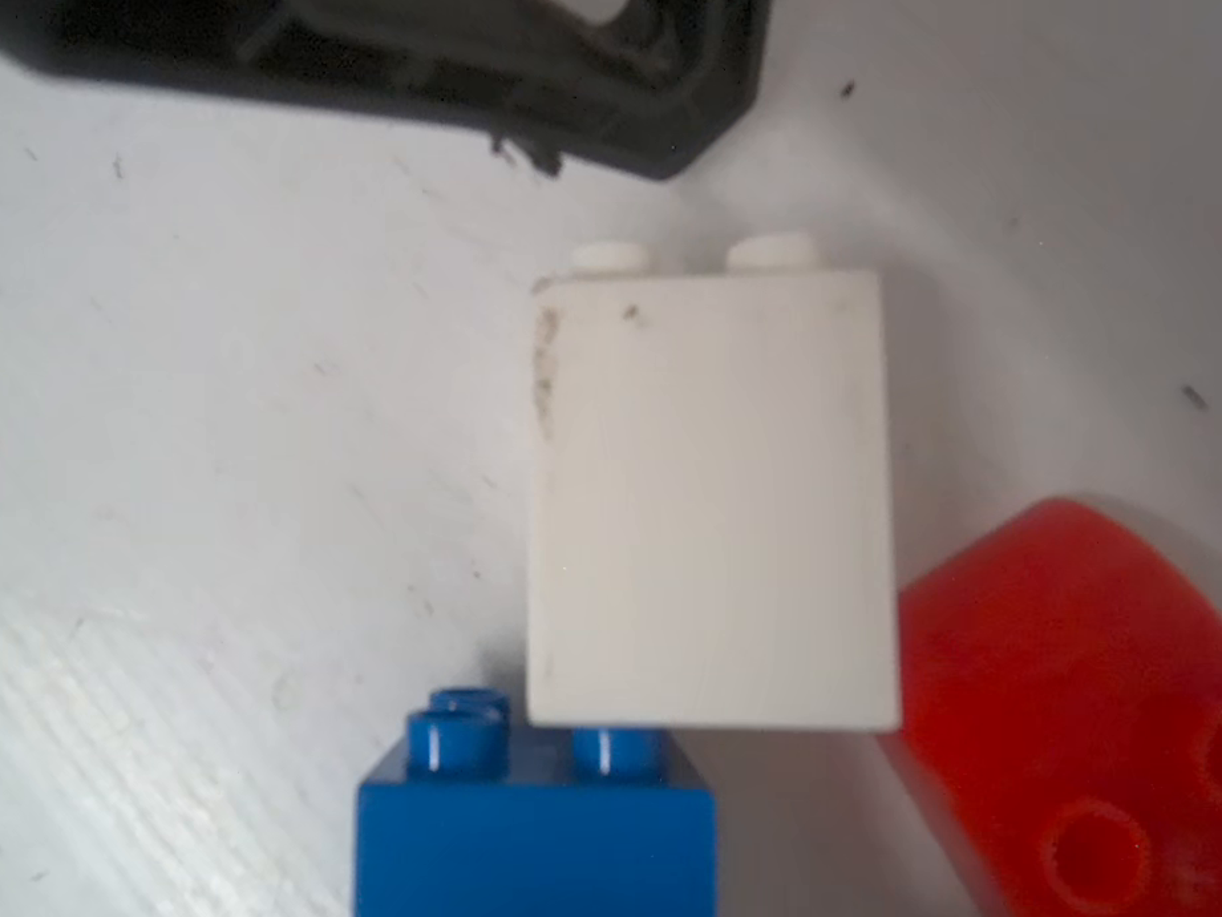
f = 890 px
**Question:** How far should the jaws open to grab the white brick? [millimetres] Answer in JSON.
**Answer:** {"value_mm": 34}

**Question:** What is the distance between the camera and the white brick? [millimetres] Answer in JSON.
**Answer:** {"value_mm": 86}

